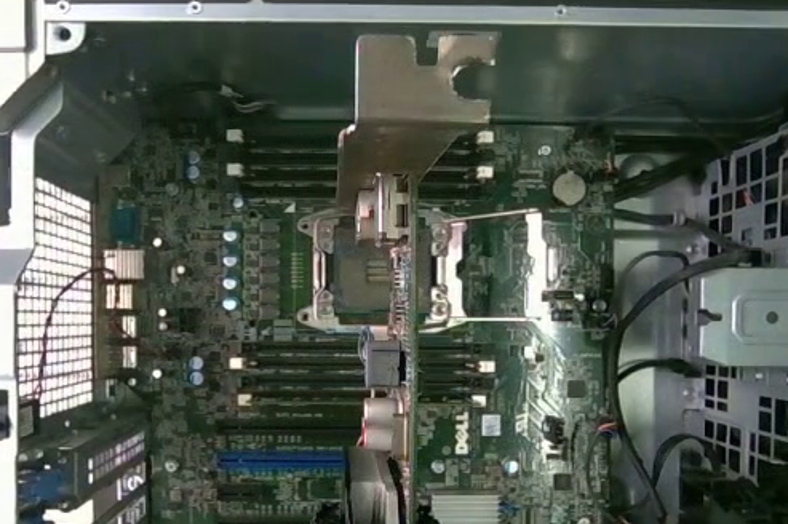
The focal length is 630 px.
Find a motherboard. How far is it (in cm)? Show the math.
Position in the image: (254, 318)
Edge pixels: (129, 352), (599, 360)
Size in pixels = sqrt((599 - 129)**2 + (360 - 352)**2) = 470 px
Actual size ~ 28.5 cm
Depth = focal length * actual size / size in pixels = 630 * 28.5 / 470 = 38.2 cm
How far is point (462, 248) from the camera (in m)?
0.374
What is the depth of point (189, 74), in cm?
30.7
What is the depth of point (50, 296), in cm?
29.0
